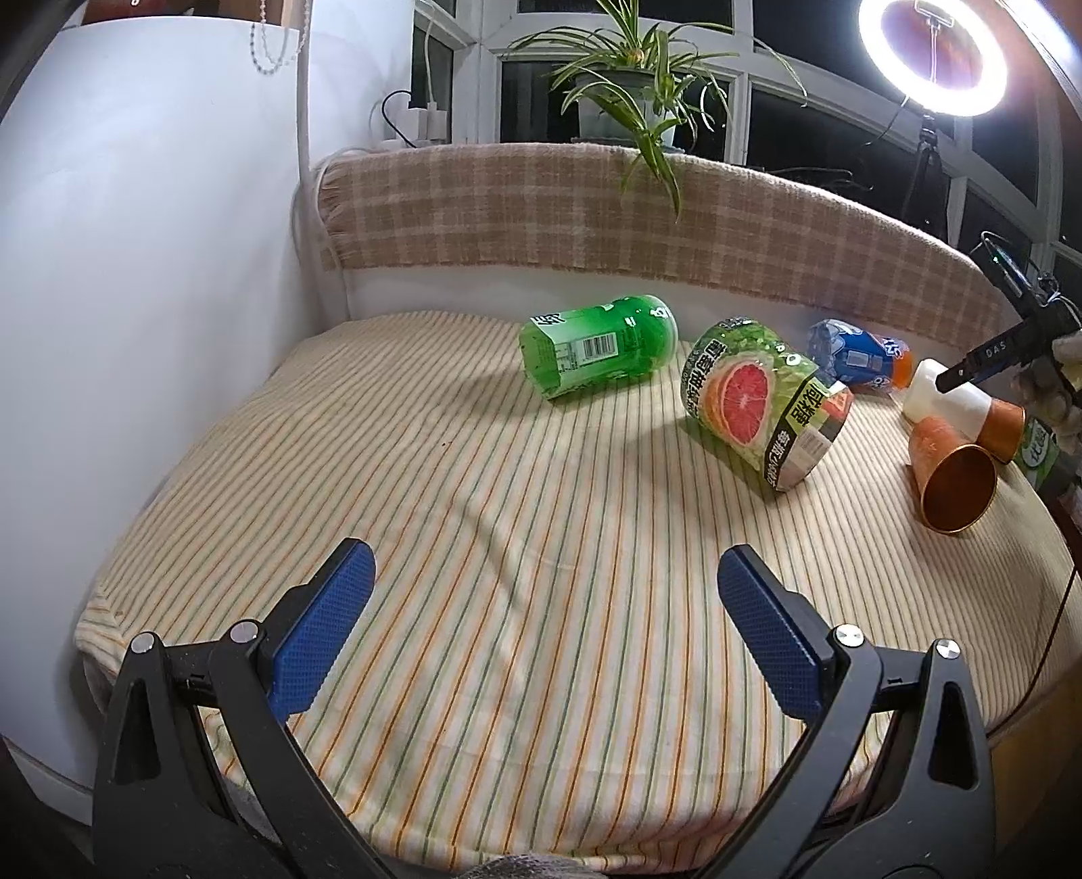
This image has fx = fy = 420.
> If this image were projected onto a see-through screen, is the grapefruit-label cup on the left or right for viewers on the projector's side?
right
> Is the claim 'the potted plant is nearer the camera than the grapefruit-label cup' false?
yes
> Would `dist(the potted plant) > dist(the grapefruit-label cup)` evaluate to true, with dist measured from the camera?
yes
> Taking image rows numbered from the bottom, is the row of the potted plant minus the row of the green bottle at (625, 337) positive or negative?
positive
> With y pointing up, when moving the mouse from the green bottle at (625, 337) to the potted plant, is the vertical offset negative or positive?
positive
